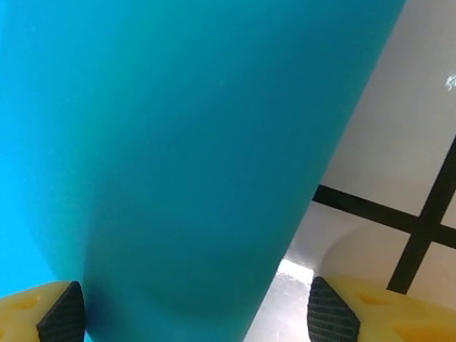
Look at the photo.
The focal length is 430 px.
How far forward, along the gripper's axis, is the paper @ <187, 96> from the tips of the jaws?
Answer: 0.016 m
